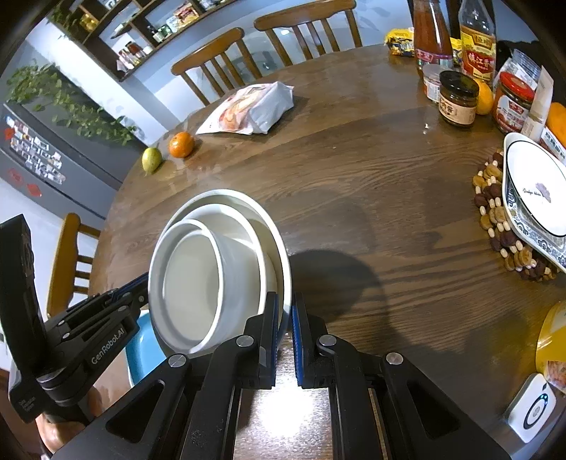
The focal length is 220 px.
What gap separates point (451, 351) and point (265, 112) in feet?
1.296

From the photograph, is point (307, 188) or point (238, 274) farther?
point (307, 188)

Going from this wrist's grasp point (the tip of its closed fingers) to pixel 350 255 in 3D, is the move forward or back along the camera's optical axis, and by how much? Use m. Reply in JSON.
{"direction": "forward", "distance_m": 0.082}

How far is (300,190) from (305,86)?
277mm

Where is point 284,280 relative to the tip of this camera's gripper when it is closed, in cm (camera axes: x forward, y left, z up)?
(-1.8, -0.1, 1.6)

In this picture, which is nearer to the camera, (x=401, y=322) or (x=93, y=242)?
(x=401, y=322)

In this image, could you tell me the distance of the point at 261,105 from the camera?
0.296m

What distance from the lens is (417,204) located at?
0.198m

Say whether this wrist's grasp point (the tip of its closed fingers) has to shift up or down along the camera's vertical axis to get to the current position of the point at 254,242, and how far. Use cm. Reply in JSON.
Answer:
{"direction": "up", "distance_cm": 3.6}

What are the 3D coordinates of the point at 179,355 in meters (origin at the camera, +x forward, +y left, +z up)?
(0.068, 0.038, -0.043)

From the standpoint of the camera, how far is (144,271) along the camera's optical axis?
34.5cm

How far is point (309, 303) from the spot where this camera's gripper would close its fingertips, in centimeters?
8.9

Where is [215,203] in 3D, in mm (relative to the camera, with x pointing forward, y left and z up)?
(151, 47, 28)

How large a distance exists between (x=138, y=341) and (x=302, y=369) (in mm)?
330

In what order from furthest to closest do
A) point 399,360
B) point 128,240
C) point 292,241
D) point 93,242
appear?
point 93,242 > point 128,240 > point 292,241 > point 399,360

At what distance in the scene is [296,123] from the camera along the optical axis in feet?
1.061

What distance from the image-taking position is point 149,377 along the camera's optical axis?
5.5cm

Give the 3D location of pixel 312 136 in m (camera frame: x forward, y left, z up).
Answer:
(0.296, -0.047, 0.157)

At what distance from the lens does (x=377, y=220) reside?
0.212 metres

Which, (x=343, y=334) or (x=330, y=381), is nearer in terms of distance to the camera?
(x=330, y=381)

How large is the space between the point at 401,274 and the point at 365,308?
1.88 inches

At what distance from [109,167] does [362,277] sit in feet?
4.919

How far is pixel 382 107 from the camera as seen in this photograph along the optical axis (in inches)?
10.49

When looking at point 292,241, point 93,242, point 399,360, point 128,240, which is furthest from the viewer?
point 93,242

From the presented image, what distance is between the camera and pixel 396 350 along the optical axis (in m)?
0.158

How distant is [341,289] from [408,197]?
12.4 centimetres

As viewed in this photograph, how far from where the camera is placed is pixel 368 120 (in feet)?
0.873
